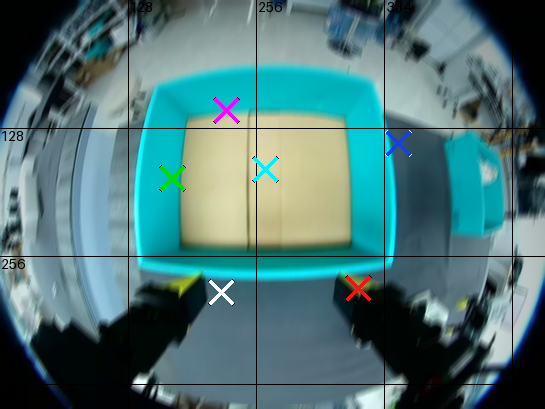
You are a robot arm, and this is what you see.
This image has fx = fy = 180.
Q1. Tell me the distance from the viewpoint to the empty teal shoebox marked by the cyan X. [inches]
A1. 13.4 inches

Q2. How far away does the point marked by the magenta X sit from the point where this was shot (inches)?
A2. 12.9 inches

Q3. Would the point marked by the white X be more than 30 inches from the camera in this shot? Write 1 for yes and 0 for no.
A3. 0

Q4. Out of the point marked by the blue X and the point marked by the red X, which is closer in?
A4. the point marked by the red X

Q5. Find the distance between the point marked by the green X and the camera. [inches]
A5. 12.0 inches

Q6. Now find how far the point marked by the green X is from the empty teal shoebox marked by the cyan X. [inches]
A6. 7.2 inches

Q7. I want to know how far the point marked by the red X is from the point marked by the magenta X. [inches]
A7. 14.8 inches

